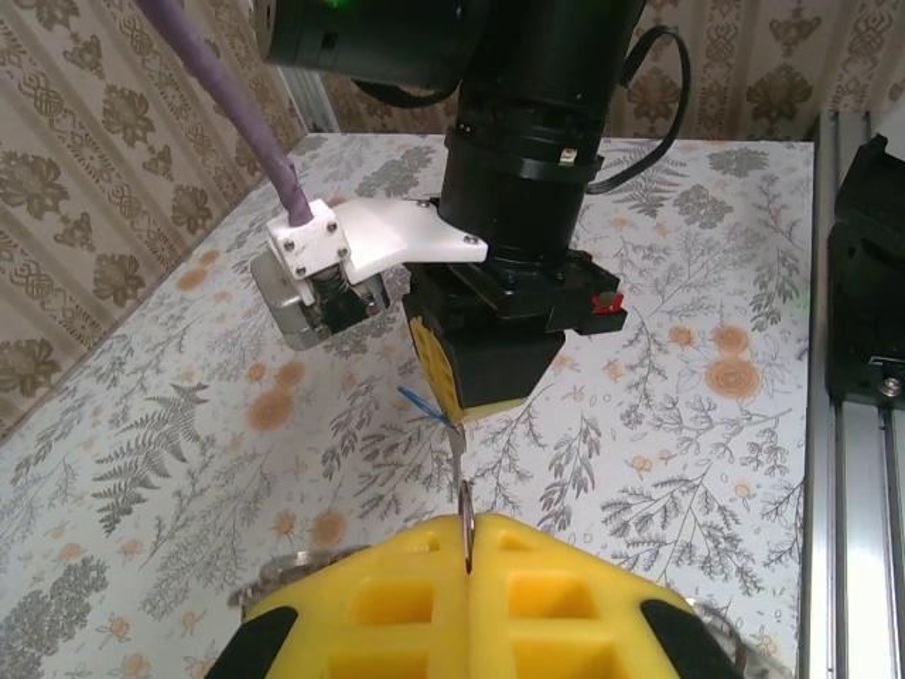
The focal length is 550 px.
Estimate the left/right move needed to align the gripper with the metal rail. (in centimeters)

right by 23 centimeters

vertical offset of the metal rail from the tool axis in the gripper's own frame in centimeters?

down by 20 centimeters

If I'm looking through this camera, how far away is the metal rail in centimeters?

33 centimeters

